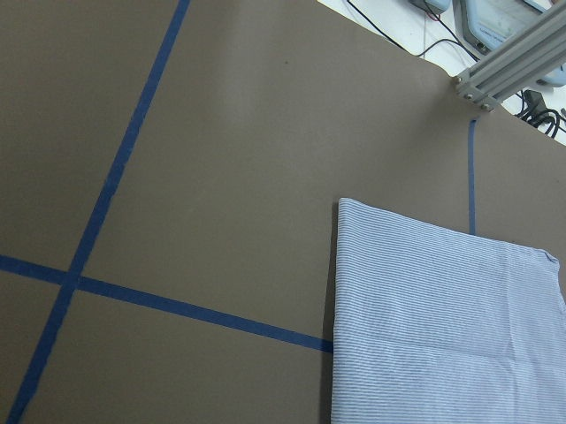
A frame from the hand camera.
**If you stretched a string from the point at x=471, y=278 straight to the point at x=447, y=376, how long would it be? Use centimetres. Just the number.**
12.0

**For this image, determine the depth of the point at x=405, y=408. Use centimetres. Just the number.**
37.7

**Checking: how far is the point at x=471, y=278 from my camera right now? Use centimetres. Just the number.**
46.5

